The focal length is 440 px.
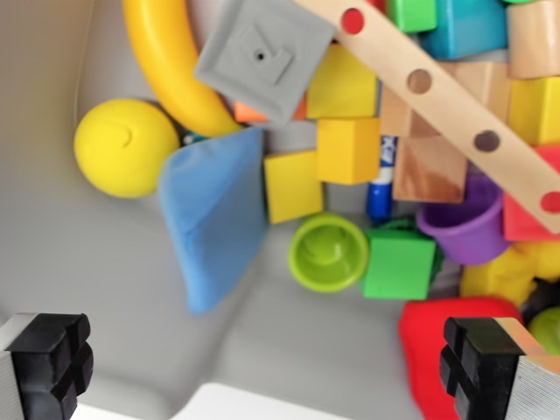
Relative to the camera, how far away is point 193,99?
0.271 m

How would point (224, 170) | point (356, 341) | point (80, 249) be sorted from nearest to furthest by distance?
point (224, 170) < point (80, 249) < point (356, 341)

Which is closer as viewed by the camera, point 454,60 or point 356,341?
point 454,60

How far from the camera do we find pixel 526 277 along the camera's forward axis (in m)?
0.314

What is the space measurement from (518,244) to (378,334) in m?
0.115

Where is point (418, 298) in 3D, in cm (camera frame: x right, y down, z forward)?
(9.4, 6.2, 31.6)

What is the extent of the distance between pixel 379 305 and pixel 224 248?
14.8cm

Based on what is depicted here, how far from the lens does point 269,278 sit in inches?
12.96

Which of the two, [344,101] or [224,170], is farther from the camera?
[344,101]

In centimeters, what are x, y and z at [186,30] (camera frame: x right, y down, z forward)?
(-6.0, -10.9, 26.8)

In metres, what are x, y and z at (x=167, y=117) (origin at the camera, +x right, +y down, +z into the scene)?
(-0.080, -0.063, 0.300)

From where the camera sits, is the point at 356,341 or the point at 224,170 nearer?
the point at 224,170

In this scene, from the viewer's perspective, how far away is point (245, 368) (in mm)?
290

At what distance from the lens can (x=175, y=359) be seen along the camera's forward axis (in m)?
0.257

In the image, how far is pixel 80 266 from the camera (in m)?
0.268

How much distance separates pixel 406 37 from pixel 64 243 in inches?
9.05

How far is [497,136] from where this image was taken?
9.88 inches

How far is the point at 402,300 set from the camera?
0.347 meters

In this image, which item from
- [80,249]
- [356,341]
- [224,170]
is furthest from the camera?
[356,341]

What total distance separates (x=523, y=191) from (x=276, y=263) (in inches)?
6.75

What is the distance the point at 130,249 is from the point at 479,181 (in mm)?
241

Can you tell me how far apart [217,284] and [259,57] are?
0.418 feet

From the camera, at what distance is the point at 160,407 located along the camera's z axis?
0.238m
